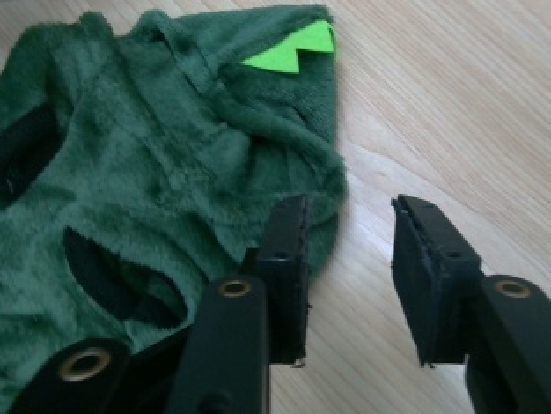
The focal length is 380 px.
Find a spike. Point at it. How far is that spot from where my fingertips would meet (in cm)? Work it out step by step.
Where the fingertips would meet: pixel (350, 224), depth ≈ 11.2 cm
Spike: pixel (293, 48), depth ≈ 16.6 cm
Forward = object depth − fingertip depth = 16.6 − 11.2 = 5.4 cm
Right of the fingertips ≈ -2.0 cm
Down from the fingertips ≈ -7.3 cm
Total distance = √(forward² + right² + down²) = √(5.4² + (-2.0)² + (-7.3)²) = 9.3 cm
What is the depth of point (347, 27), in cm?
18.1
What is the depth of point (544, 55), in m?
0.165
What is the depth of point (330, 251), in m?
0.150
